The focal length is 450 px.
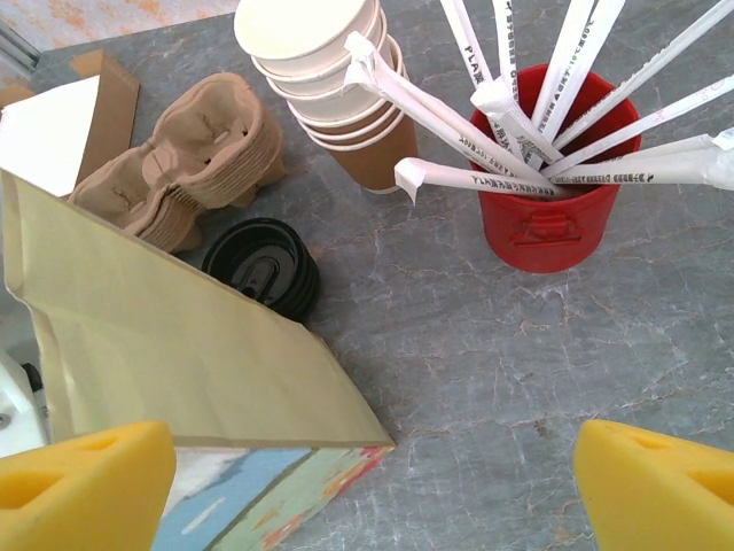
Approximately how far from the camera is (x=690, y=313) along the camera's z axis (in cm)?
30.5

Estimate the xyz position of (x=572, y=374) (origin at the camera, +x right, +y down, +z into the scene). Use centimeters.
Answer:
(14.2, 7.3, 31.5)

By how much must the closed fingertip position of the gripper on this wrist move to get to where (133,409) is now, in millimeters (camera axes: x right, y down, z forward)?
(-68, 4, 33)

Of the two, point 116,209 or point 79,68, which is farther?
point 79,68

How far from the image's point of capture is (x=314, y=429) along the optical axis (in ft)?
0.742

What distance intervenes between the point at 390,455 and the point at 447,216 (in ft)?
0.653

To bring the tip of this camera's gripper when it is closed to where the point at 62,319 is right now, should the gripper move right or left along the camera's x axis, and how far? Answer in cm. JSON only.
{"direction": "left", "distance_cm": 8.8}

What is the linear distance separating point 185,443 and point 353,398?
0.200 m

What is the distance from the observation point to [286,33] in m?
0.260

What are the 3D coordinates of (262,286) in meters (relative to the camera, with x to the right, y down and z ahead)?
(-0.089, 0.012, 0.366)

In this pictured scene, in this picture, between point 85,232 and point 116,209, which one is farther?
point 116,209

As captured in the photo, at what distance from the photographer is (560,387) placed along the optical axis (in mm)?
314

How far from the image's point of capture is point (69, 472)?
0.069m

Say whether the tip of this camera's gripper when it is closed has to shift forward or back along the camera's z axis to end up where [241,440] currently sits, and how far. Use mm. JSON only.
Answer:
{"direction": "forward", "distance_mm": 67}

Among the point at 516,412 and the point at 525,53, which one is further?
the point at 525,53

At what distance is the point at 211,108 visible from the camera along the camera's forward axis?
426mm

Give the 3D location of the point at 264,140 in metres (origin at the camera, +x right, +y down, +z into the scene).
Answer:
(-0.093, -0.114, 0.389)

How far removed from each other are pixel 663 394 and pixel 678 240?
0.368ft

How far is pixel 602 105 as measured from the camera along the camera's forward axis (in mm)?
257

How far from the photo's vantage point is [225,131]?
1.452ft

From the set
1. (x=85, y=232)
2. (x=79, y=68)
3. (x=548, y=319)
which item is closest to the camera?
(x=85, y=232)

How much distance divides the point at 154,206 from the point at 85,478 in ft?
1.175

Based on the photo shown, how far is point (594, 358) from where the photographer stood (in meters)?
0.314

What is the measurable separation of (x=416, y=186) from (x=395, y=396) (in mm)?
202

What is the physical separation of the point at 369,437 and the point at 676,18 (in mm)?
431

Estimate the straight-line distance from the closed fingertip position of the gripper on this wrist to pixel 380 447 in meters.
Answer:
0.225

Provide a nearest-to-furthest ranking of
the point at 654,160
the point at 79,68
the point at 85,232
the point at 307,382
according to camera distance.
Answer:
1. the point at 85,232
2. the point at 654,160
3. the point at 307,382
4. the point at 79,68
